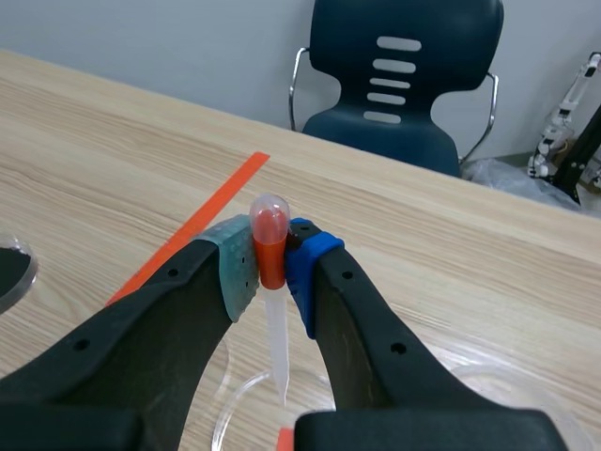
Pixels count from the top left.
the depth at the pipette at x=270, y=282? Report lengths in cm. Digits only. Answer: 12.0
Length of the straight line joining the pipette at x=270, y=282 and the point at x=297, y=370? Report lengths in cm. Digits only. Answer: 16.3
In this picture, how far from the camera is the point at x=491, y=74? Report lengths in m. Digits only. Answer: 0.907
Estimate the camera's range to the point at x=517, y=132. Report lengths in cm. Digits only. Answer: 148.3
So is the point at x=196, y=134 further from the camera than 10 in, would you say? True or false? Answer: true
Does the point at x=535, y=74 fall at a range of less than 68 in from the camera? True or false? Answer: true
